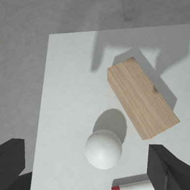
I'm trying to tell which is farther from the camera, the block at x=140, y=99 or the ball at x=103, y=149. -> the block
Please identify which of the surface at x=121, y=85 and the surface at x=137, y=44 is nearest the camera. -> the surface at x=121, y=85
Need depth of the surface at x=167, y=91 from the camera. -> around 0.265 metres
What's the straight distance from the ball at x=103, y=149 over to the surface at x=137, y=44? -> around 0.240 metres
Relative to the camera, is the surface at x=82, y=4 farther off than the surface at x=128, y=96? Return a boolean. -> true
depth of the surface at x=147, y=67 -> around 0.287 metres
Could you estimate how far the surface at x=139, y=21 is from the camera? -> around 1.279 metres
